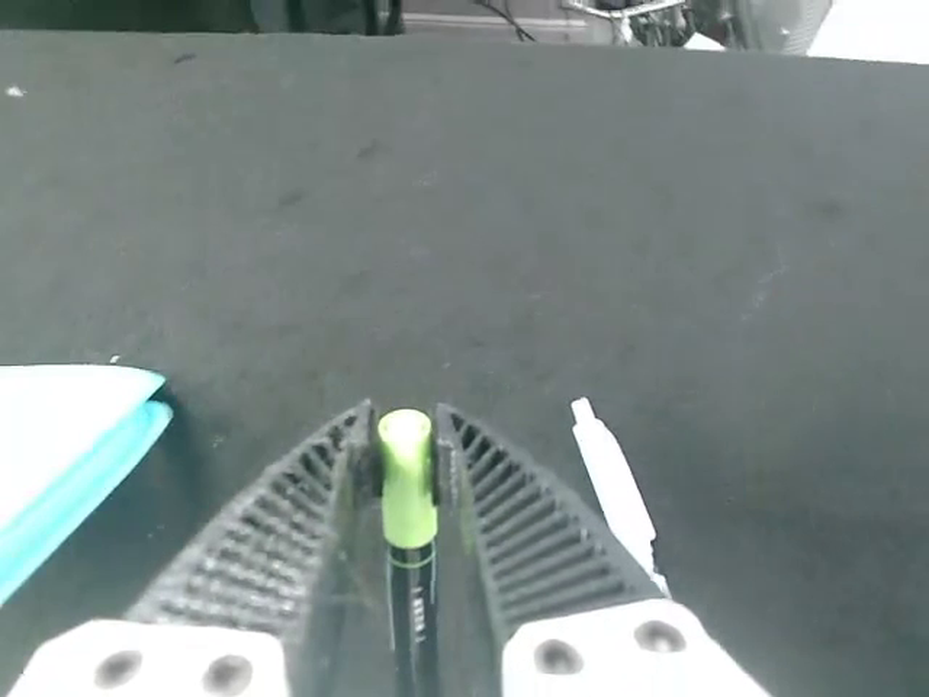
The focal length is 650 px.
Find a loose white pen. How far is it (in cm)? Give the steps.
Location: (619, 485)
Edges: (599, 505), (637, 489)
Size in the image = sqrt((637 - 599)**2 + (505 - 489)**2) = 41 px
Physical size ~ 1.6 cm
Distance from the camera = focal length * physical size / size in the image = 650 * 1.6 / 41 = 25.4 cm
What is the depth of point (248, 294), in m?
0.308
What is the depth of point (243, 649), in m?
0.075
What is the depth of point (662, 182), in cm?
33.4
